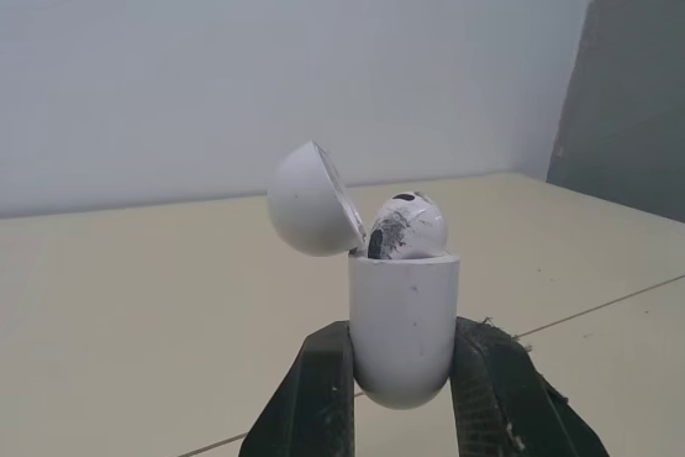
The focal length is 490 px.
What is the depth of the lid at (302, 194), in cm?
8.3
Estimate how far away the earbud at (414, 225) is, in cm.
8.7
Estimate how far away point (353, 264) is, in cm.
8.4
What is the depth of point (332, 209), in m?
0.082
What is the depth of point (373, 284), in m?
0.080
